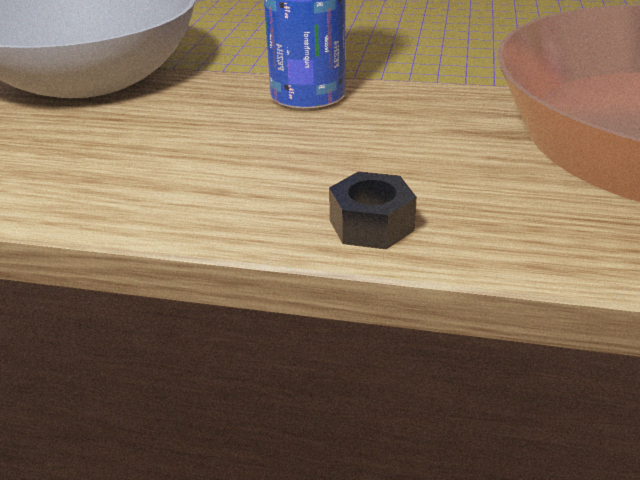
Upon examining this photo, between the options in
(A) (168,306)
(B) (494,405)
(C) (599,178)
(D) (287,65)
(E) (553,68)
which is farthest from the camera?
(A) (168,306)

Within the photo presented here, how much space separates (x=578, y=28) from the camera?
1.636ft

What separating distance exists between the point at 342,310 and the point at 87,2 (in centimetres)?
38.8

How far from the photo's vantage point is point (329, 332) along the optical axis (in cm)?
126.6

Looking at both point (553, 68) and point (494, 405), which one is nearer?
point (553, 68)

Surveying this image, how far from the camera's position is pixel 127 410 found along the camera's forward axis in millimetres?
1126

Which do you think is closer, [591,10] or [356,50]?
[591,10]

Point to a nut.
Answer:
(372, 219)

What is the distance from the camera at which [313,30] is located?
1.448 ft

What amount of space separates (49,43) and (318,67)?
0.245m

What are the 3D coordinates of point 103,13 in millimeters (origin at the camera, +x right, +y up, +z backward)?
(-179, 187, -578)

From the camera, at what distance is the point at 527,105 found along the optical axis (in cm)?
39.0

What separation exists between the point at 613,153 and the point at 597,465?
0.807 m

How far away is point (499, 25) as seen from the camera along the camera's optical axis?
0.613m

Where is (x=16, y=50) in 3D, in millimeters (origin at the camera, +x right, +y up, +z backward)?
(-189, 118, -435)

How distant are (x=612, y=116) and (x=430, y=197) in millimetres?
155

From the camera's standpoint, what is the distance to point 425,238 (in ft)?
1.147

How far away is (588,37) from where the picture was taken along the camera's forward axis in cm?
50.2
